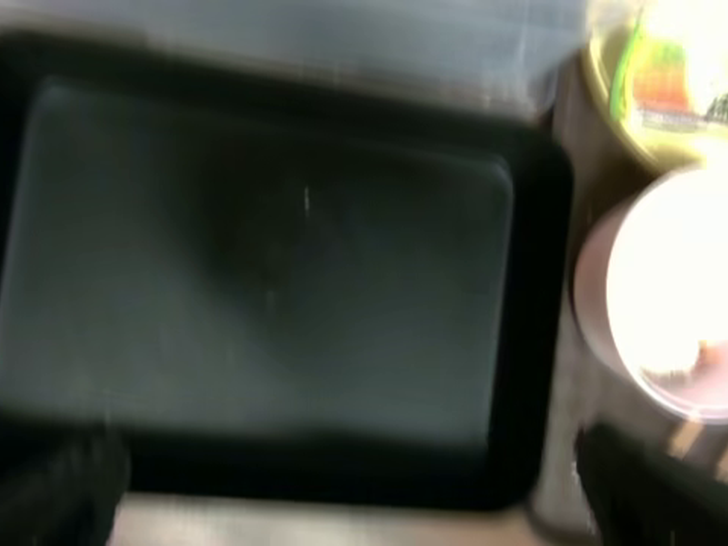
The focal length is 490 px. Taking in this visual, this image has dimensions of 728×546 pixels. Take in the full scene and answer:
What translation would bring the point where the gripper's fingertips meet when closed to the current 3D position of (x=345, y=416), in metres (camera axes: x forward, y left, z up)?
(0.156, 0.006, -0.039)

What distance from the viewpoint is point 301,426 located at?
0.25 m

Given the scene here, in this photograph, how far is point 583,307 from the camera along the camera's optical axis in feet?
0.87

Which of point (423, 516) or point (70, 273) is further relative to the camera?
point (423, 516)

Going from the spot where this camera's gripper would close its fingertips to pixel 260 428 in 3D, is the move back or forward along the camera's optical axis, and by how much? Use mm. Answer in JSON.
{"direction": "forward", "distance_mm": 147}

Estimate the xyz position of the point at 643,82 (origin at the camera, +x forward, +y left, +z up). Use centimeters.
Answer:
(27.0, -15.1, 10.3)

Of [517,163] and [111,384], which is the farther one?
[517,163]

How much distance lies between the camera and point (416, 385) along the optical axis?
0.849 ft

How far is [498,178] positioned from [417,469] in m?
0.16

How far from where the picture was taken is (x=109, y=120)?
0.762ft

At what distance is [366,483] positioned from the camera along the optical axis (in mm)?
251

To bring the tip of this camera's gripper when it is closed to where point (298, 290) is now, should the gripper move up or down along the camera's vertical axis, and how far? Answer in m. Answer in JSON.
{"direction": "up", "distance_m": 0.025}

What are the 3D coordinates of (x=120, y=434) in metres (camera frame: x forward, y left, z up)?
(0.229, 0.116, -0.077)

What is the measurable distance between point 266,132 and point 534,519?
0.822 ft

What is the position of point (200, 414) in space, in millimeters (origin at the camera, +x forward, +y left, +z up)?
(236, 80, -69)

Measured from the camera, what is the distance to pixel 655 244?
282mm

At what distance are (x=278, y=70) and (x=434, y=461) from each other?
0.22 m

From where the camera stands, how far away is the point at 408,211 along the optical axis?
0.856 ft

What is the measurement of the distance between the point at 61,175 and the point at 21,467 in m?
0.14

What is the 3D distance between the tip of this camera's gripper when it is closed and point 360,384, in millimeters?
159

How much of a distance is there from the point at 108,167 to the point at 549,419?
0.863ft

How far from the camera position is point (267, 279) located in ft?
0.80

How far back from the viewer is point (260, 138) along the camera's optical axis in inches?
9.70

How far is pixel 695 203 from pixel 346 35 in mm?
203
